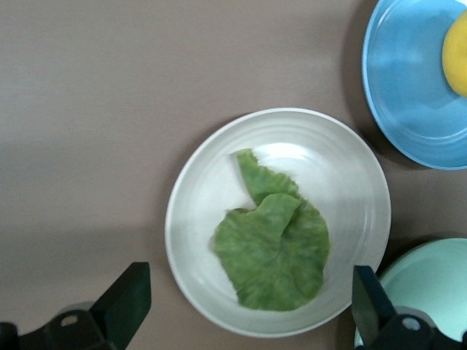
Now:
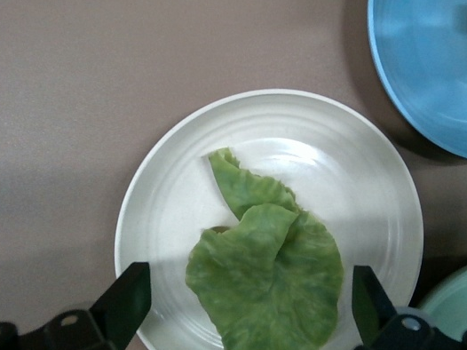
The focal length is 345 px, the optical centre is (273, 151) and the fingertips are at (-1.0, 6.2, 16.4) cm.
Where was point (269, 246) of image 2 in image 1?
[278, 225]
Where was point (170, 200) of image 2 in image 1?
[204, 186]
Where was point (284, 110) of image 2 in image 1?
[294, 122]
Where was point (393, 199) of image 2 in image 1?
[370, 193]
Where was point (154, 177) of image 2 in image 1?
[194, 169]
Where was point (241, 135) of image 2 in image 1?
[260, 139]
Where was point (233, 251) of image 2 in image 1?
[251, 228]
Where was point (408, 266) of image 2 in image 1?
[378, 244]
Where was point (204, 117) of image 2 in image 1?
[235, 126]
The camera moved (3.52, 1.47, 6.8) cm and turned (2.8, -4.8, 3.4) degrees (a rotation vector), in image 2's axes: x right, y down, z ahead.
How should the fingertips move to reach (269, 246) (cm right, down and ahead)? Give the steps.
Match in image 1: (278, 225)
Lens distortion: small
Without the rotation = (278, 225) rotated by (-2.8, 4.8, -3.4) degrees = (312, 242)
Disparity in x = 312 − 269 = 43 px
Pixels from centre = 312 − 273 = 39 px
Depth = (focal length × move right − pixels from centre × move ahead) ÷ disparity = (345 × 3.52 − 39 × 6.8) ÷ 43 = (1214.4 − 265.2) ÷ 43 = 949.2 ÷ 43 = 22.1 cm
Right of the camera = (x − centre x) × depth ÷ focal length = (269 − 273) × 22.1 ÷ 345 = -0.3 cm
Down from the camera = (y − centre y) × depth ÷ focal length = (246 − 151) × 22.1 ÷ 345 = 6.1 cm
Offset = (right, down, depth) − fingertips = (-0.3, 6.1, 22.1) − (-1.0, 6.2, 16.4) = (0.7, -0.1, 5.7) cm
Between the fingers? no
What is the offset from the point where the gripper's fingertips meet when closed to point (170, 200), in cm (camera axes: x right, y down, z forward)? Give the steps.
Match in image 1: (204, 186)
Lens distortion: small
Without the rotation = (204, 186) rotated by (-2.8, 4.8, -3.4) degrees = (236, 206)
Disparity in x = 236 − 170 = 66 px
Pixels from centre = 236 − 273 = -37 px
Depth = (focal length × move right − pixels from centre × move ahead) ÷ disparity = (345 × 3.52 − (-37) × 6.8) ÷ 66 = (1214.4 − (-251.6)) ÷ 66 = 1466 ÷ 66 = 22.2 cm
Right of the camera = (x − centre x) × depth ÷ focal length = (170 − 273) × 22.2 ÷ 345 = -6.6 cm
Down from the camera = (y − centre y) × depth ÷ focal length = (200 − 151) × 22.2 ÷ 345 = 3.2 cm
Offset = (right, down, depth) − fingertips = (-6.6, 3.2, 22.2) − (-1.0, 6.2, 16.4) = (-5.6, -3.0, 5.8) cm
Between the fingers? no
